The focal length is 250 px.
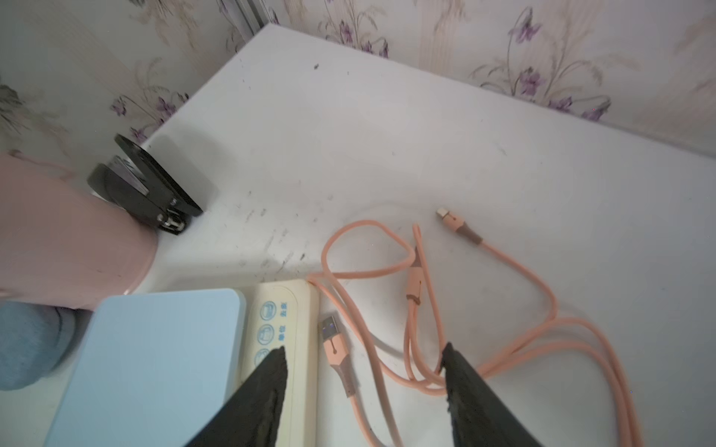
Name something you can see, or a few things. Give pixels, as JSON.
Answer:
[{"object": "orange cable", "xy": [414, 284]}]

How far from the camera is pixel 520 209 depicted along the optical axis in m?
0.197

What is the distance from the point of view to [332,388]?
170 mm

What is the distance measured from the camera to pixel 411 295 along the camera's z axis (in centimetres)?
17.9

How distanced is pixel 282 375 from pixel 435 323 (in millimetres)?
115

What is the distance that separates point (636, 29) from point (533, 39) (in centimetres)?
6.6

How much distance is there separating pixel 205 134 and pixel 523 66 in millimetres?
359

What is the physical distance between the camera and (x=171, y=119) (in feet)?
1.106

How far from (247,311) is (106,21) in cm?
37.9

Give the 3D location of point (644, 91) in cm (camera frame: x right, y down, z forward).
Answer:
(23.2, -10.0, 20.4)

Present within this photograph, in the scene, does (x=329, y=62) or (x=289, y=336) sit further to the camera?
(x=329, y=62)

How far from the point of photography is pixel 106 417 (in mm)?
161

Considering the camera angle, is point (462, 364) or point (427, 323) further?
point (427, 323)

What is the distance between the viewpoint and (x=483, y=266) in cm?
18.5

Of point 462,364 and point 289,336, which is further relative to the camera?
point 289,336

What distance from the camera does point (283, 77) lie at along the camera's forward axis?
0.327 metres

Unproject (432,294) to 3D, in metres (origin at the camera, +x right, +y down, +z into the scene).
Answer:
(0.053, 0.049, 0.183)

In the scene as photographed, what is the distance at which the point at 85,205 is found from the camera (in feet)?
0.654
